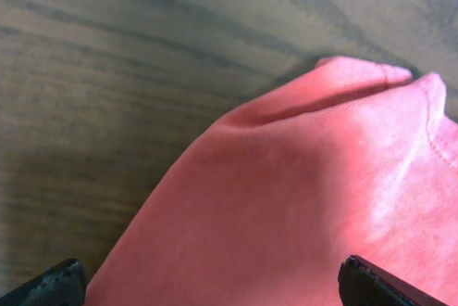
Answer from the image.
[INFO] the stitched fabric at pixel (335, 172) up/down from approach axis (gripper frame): 13 mm up
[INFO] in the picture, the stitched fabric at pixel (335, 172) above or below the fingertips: above
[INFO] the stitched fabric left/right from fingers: 54 mm to the right
